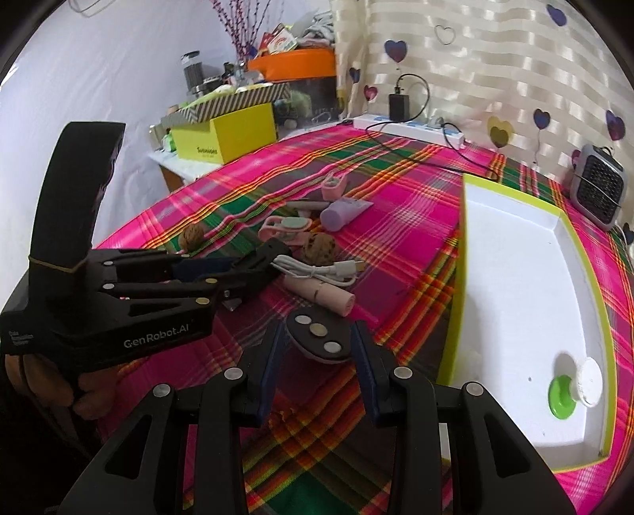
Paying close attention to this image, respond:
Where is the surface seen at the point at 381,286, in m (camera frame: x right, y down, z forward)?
(0.049, 0.015, 0.176)

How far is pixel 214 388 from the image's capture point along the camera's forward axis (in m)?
0.069

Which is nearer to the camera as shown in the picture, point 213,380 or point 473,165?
point 213,380

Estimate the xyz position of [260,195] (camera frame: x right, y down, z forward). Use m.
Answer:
(-0.069, -0.089, 0.294)

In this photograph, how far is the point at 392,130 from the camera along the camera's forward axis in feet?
1.494

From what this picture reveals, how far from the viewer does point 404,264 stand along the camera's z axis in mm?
189

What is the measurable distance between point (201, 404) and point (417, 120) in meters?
0.616

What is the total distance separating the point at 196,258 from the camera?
165 millimetres

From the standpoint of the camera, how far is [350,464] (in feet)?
0.310

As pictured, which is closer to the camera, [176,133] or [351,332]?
[351,332]

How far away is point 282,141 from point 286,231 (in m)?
0.352

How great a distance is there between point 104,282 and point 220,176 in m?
0.321

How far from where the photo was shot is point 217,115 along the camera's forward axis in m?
0.359

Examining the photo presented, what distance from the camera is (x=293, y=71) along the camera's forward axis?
1.430ft

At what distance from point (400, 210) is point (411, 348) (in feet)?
0.507

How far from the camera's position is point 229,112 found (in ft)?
1.223

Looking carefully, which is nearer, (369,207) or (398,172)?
(369,207)
